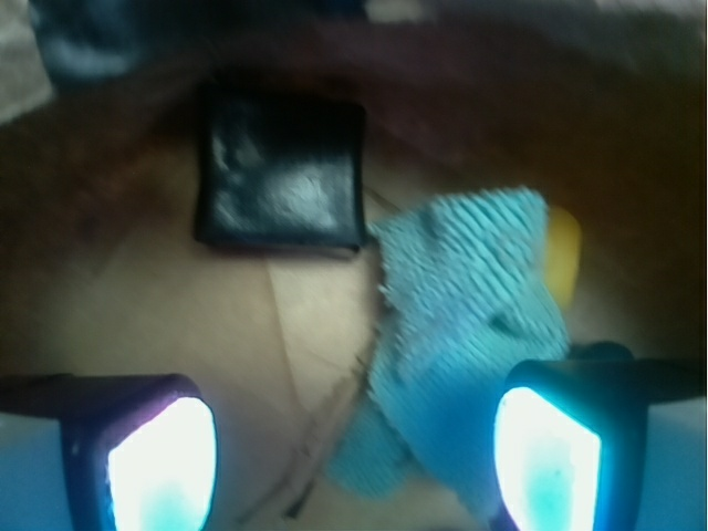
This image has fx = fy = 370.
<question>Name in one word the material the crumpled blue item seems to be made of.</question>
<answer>fabric</answer>
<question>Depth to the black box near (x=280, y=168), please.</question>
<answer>about 0.114 meters</answer>
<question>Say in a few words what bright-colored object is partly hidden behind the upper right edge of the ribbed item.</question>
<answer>a yellow object</answer>
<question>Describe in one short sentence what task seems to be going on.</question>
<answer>The open gripper seems to be reaching down toward a crumpled blue cloth and a dark square object.</answer>
